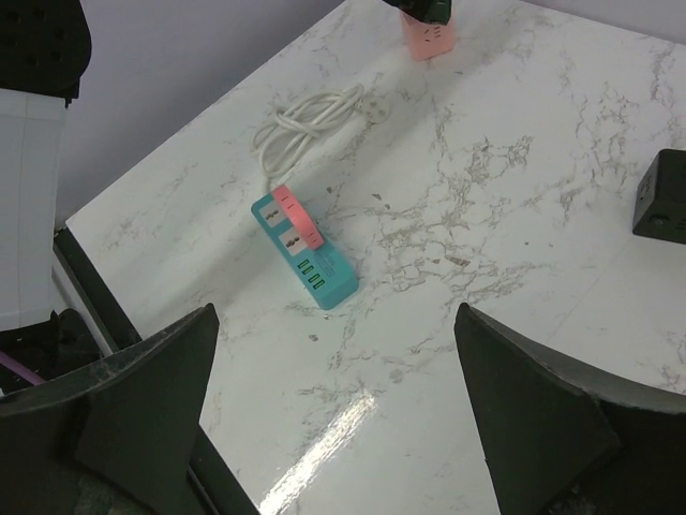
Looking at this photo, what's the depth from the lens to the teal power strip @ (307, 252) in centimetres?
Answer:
44.6 cm.
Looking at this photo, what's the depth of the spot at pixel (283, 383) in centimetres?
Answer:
41.3 cm.
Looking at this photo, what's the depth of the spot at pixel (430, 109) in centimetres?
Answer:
54.9 cm.
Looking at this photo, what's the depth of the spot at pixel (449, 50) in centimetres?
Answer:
59.8 cm.
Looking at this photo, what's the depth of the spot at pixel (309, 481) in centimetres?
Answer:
36.4 cm.
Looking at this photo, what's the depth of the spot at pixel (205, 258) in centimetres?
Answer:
51.5 cm.
